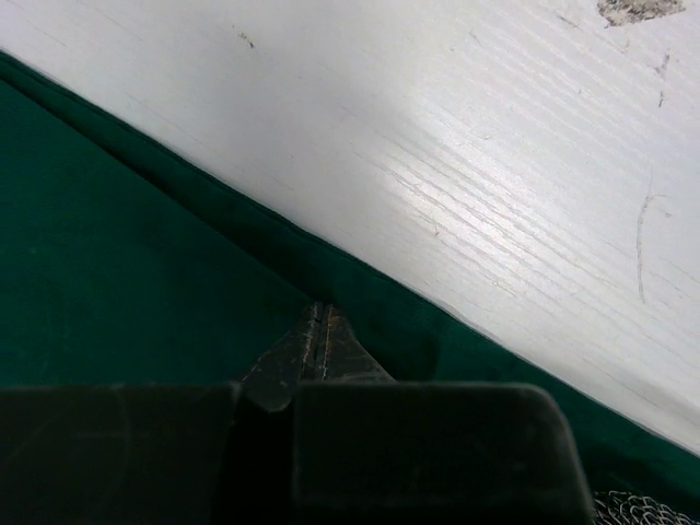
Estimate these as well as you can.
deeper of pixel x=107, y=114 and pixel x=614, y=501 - Pixel x=614, y=501
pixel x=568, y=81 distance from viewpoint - 139 millimeters
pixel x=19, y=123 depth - 144 millimeters
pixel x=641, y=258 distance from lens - 156 millimeters
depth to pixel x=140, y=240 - 155 millimeters
